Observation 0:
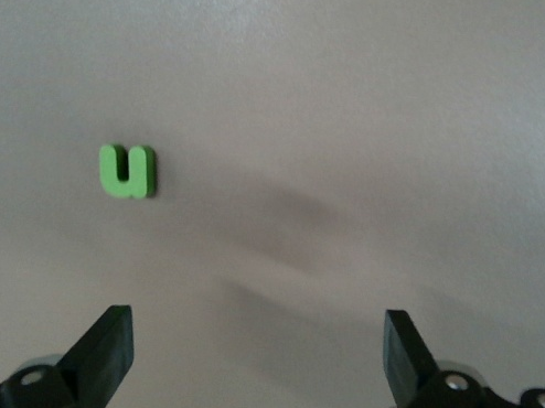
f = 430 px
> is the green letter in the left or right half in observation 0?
Left
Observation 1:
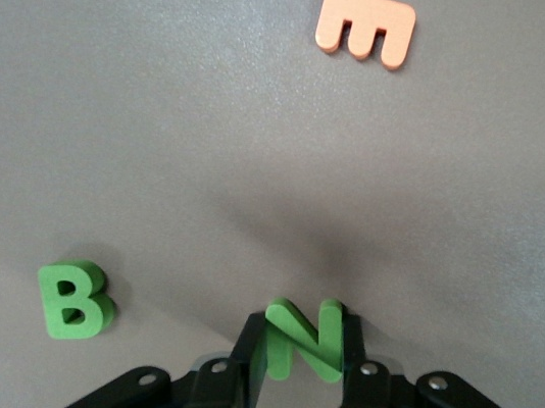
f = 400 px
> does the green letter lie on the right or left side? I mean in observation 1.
Left
